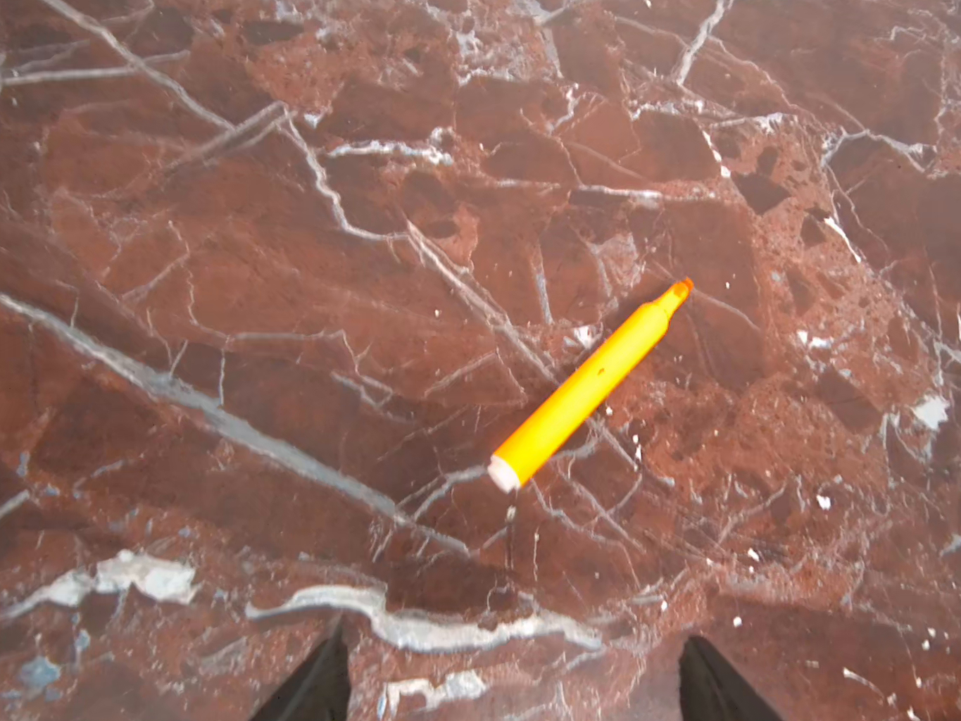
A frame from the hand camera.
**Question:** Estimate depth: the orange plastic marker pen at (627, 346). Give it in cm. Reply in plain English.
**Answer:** The orange plastic marker pen lies at roughly 19.9 centimeters from the camera.

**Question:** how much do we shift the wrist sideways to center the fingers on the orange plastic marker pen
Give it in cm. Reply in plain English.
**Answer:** The arm's lateral step to align the jaws with the orange plastic marker pen is 4.9 centimeters to the right.

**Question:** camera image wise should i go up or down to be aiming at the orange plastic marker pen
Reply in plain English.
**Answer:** To point straight at the orange plastic marker pen, the robot's hand shifts in its camera picture up.

